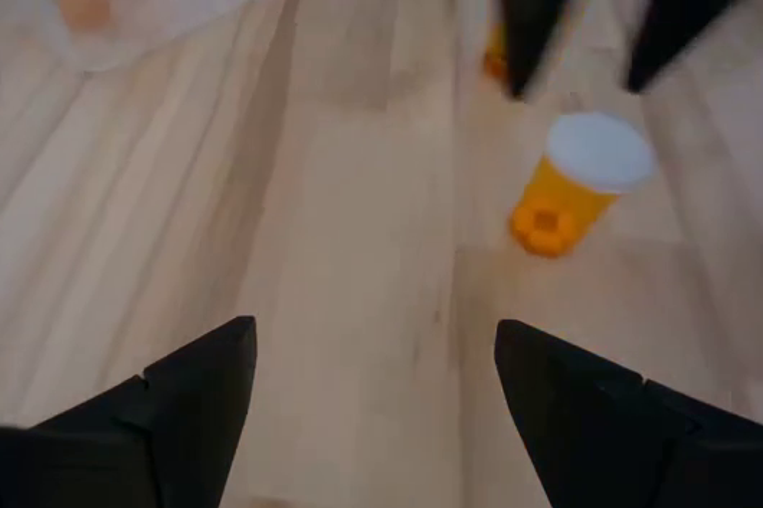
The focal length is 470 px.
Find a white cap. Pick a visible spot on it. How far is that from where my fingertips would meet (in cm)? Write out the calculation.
Where the fingertips would meet: pixel (386, 344), depth ≈ 11.0 cm
White cap: pixel (601, 151), depth ≈ 21.3 cm
Ahead = object depth - fingertip depth = 21.3 - 11.0 = 10.3 cm
Right of the fingertips ≈ 10.9 cm
Down from the fingertips ≈ -7.1 cm
Distance = sqrt(ahead^2 + right^2 + down^2) = sqrt(10.3^2 + 10.9^2 + (-7.1)^2) = 16.6 cm
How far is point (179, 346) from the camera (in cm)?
22.4
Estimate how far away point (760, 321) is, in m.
0.24
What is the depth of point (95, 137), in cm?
29.4
